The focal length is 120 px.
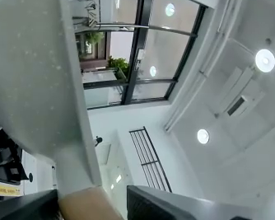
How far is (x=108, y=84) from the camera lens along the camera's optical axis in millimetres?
3027

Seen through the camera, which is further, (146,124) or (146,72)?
(146,124)

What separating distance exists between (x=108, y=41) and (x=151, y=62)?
119.6 centimetres

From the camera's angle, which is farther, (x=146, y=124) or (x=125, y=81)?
(x=146, y=124)

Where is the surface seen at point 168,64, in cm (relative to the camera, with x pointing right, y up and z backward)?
(88.2, 124.5, -354.3)

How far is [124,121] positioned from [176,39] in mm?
2777

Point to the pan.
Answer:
[29, 73]

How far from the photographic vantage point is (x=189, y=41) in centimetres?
321.2

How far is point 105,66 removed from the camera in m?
3.280

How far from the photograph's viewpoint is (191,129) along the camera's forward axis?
450.1 cm

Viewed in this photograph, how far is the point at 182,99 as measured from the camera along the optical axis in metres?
4.143

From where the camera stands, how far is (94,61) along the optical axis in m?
3.063

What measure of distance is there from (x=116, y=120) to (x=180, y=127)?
8.330ft

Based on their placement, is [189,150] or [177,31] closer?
[177,31]

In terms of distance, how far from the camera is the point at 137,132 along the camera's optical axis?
4621mm

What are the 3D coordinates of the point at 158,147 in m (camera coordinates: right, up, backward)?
(0.779, -1.313, -4.407)

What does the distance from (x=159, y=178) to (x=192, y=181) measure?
1.259 meters

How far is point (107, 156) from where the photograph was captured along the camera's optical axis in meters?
5.674
